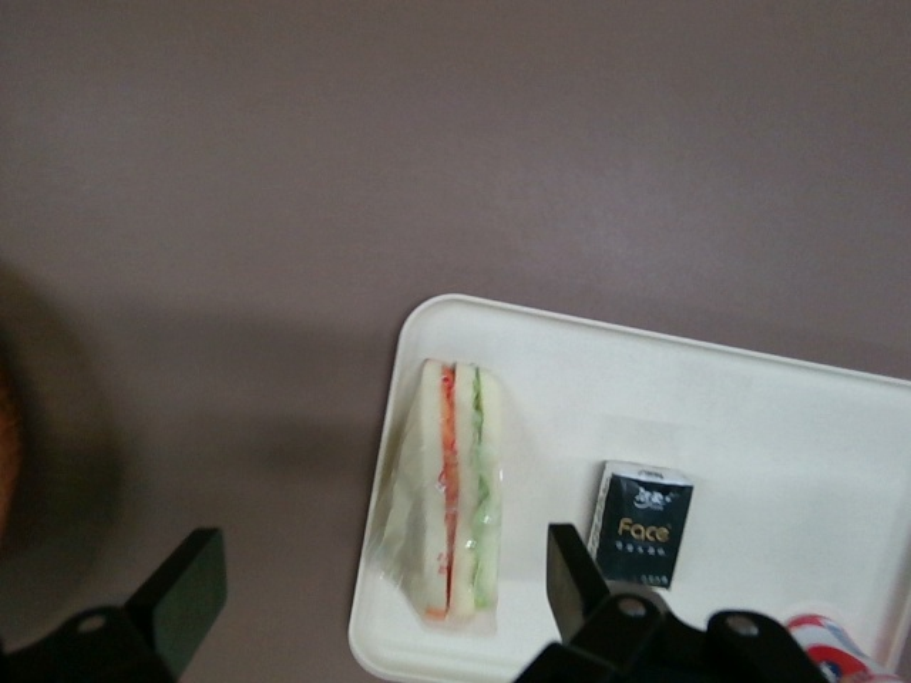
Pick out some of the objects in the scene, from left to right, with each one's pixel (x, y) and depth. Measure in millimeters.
1. brown round object: [10, 411]; 340 mm
2. wrapped sandwich: [440, 538]; 296 mm
3. small black box: [641, 511]; 344 mm
4. white plastic tray: [800, 471]; 375 mm
5. red and white can: [824, 642]; 367 mm

